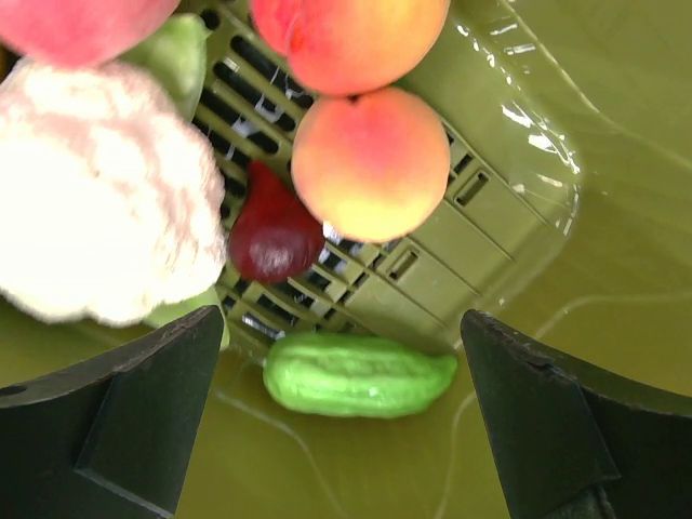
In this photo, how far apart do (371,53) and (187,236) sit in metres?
0.108

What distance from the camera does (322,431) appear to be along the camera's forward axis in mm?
269

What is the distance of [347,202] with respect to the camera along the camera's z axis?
0.184 m

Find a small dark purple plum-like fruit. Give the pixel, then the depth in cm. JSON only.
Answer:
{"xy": [273, 231], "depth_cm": 20.9}

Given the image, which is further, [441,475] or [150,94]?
[441,475]

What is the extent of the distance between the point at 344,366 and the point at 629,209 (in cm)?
19.0

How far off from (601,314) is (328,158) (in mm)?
177

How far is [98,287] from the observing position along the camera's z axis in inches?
6.71

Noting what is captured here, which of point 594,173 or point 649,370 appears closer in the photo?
point 649,370

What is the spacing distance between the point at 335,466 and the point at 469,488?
7.9 centimetres

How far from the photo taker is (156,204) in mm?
168

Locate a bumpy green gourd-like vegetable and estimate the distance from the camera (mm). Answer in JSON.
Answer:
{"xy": [357, 374], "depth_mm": 254}

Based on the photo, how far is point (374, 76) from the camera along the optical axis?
172 millimetres

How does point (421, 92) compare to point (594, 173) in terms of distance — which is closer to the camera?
point (421, 92)

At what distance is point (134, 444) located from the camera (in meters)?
0.090

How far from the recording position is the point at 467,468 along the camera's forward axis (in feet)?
0.814

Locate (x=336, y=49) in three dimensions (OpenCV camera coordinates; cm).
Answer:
(-0.4, -8.3, 16.3)

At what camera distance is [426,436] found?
0.273 metres

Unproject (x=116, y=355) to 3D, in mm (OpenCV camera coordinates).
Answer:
(-54, 21, 97)

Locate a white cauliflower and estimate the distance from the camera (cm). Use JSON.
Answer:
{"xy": [103, 231], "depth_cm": 16.4}
